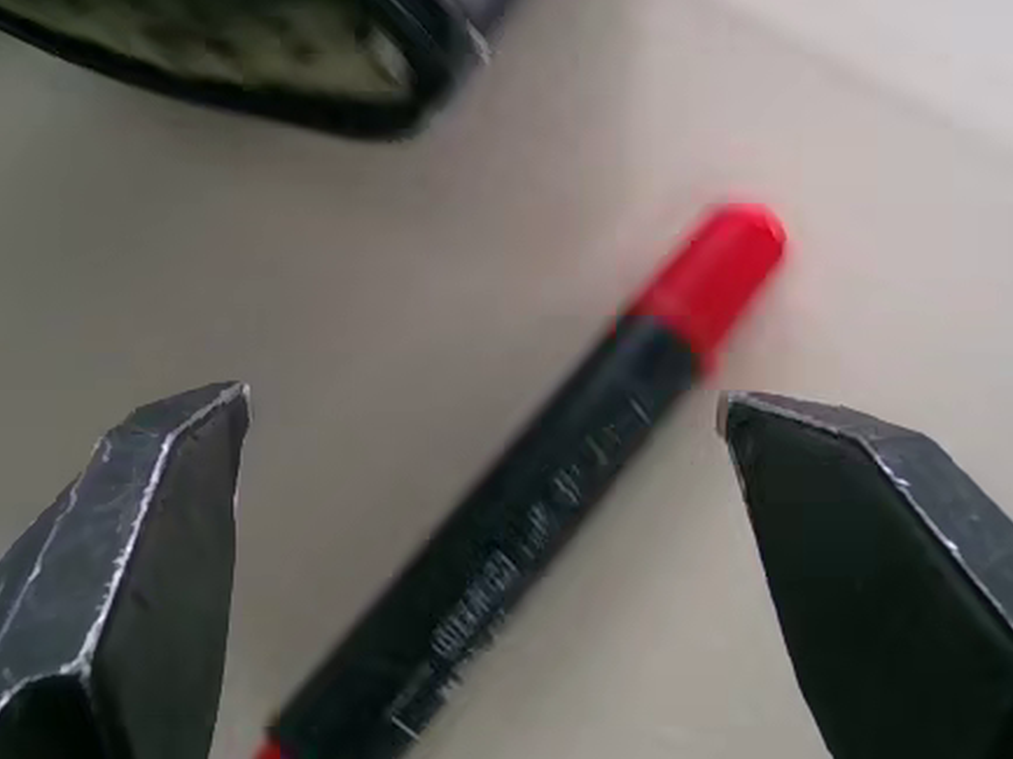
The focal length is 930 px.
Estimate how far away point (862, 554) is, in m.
0.074
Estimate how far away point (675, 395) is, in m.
0.157
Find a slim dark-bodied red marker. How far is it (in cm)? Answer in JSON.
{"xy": [365, 706], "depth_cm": 13.9}
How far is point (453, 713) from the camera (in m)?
0.144
